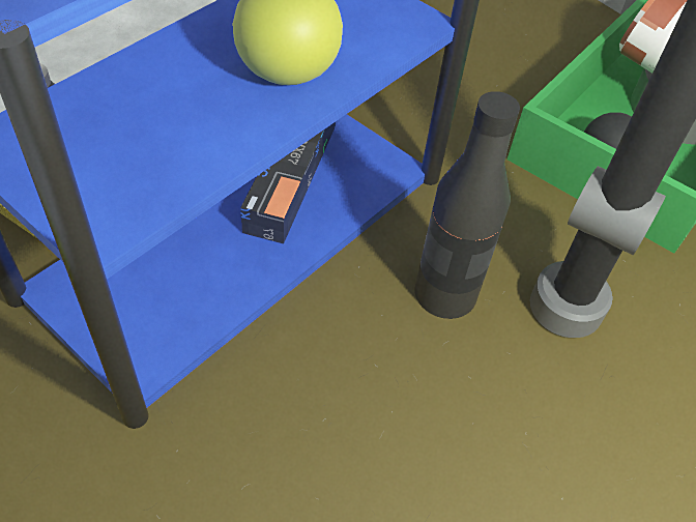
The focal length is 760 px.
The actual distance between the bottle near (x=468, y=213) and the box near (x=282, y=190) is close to 206 mm.
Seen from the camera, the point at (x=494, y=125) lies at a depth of 544 mm.
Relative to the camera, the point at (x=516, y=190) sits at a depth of 820 mm.
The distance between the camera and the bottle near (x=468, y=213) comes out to 600 mm.
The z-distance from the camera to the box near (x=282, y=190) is 728 mm.
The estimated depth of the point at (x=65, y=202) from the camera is 410 mm.
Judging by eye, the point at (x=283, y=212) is 710 mm from the camera.
